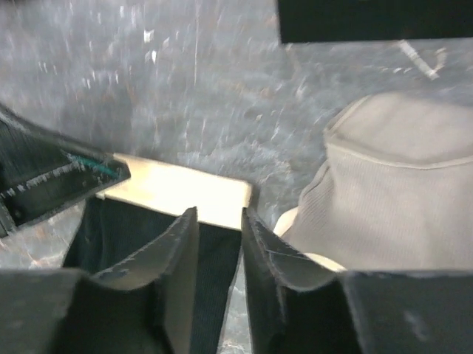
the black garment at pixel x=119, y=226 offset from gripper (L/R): Left 8.4cm.
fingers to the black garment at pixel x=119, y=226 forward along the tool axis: 5.3cm.
